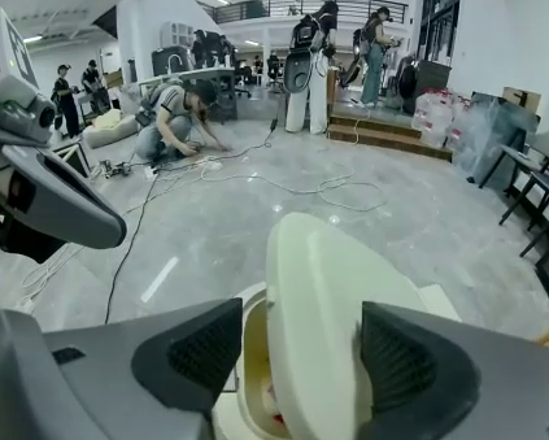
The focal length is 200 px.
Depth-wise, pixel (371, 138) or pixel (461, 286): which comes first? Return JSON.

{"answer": "pixel (461, 286)"}

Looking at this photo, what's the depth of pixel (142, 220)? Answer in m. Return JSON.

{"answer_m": 1.03}

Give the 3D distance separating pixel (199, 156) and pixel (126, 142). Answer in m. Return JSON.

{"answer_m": 1.62}

